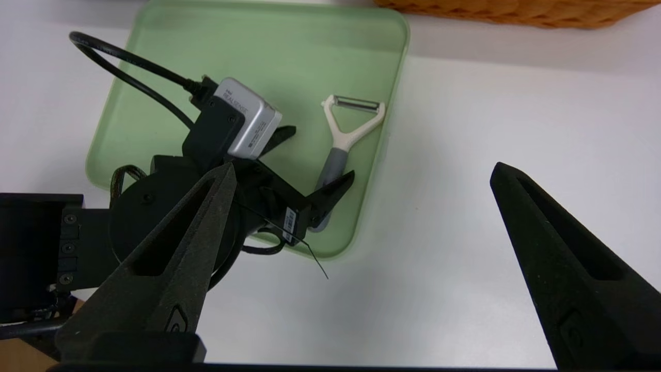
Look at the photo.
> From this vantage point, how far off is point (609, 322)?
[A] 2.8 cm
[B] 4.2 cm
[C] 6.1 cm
[C]
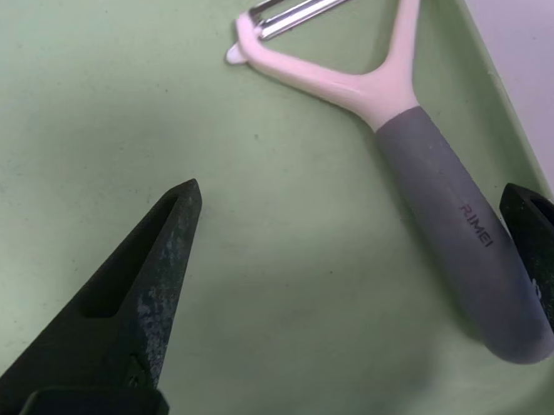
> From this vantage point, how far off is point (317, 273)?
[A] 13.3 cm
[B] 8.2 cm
[A]
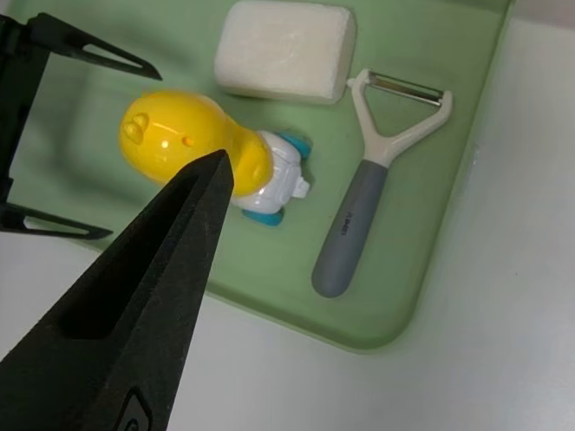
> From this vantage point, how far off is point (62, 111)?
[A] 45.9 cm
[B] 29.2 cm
[A]
